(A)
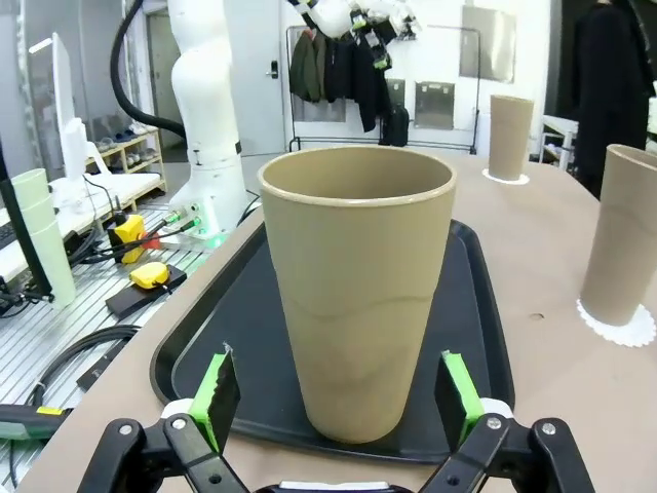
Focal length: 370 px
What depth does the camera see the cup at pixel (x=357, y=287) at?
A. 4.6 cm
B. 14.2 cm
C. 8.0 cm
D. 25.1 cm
B
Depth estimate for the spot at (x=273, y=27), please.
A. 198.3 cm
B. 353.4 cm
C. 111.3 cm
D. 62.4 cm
B
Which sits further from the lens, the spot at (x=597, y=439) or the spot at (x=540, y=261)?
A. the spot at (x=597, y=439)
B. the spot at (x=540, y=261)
B
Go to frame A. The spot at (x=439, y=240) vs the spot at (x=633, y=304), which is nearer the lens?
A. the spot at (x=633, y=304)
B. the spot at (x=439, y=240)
B
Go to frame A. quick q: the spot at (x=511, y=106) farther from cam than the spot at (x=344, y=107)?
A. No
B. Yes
A
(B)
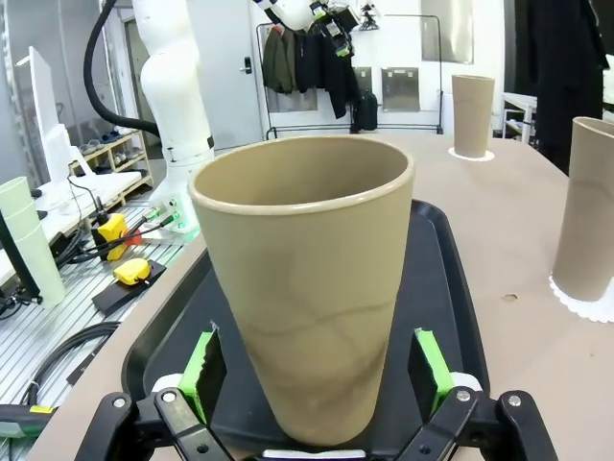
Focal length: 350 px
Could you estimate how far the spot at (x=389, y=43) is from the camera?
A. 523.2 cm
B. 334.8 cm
B
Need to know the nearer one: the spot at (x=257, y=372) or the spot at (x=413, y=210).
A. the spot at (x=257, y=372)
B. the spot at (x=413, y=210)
A
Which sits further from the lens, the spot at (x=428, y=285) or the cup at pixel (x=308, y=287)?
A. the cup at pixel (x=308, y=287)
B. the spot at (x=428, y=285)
B
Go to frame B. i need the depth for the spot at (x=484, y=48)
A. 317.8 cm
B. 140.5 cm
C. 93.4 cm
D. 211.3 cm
A
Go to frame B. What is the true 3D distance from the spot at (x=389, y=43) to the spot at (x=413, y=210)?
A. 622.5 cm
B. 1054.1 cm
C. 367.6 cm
C
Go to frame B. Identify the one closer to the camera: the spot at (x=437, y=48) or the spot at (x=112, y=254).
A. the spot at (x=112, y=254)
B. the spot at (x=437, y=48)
A
